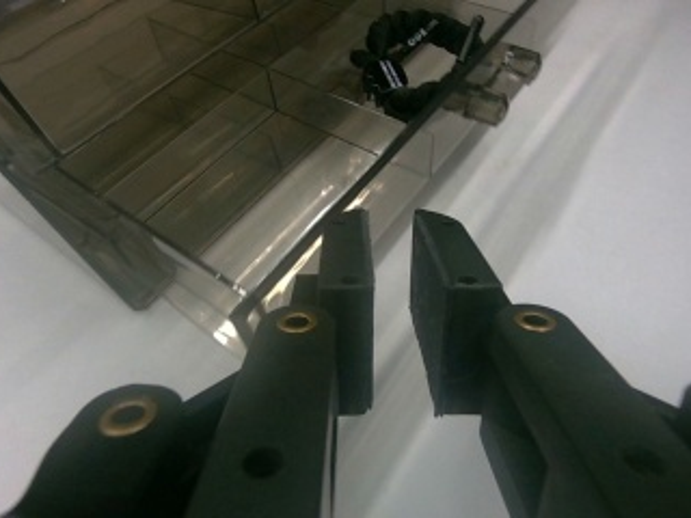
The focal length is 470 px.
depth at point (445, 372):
8.1 cm.
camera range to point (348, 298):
7.9 cm.
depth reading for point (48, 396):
15.5 cm.
